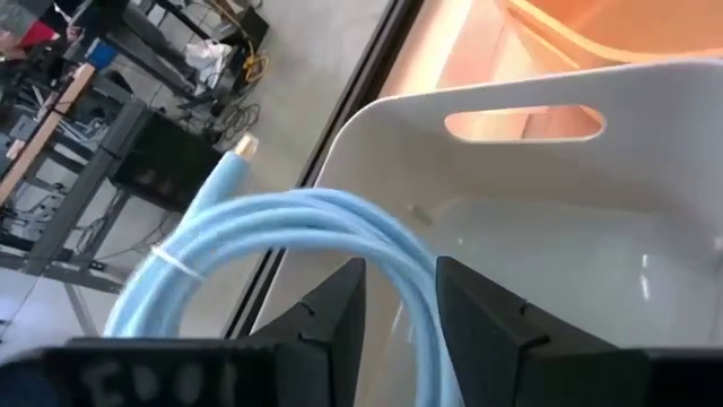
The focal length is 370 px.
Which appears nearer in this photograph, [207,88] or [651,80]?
[651,80]

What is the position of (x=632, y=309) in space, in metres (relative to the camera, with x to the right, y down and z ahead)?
(0.106, 0.040, 0.144)

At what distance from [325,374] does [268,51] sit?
3.094m

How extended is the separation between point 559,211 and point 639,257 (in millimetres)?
38

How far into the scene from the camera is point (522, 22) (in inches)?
6.20

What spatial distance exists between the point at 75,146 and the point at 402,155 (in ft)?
8.722

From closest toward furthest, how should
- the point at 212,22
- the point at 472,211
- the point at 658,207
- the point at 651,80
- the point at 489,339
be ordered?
the point at 489,339
the point at 651,80
the point at 658,207
the point at 472,211
the point at 212,22

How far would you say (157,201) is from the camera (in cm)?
218.1

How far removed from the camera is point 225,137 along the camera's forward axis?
2492 millimetres

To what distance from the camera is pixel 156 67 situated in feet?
8.730

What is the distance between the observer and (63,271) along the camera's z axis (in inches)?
86.58

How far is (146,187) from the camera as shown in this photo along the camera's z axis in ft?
6.968

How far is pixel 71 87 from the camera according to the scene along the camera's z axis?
6.631 ft

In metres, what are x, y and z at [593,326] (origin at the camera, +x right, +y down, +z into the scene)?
(0.094, 0.049, 0.148)

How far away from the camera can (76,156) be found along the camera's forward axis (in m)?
2.264

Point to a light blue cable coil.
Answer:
(305,226)

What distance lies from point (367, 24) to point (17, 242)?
2479mm

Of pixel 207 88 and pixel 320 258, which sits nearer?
pixel 320 258
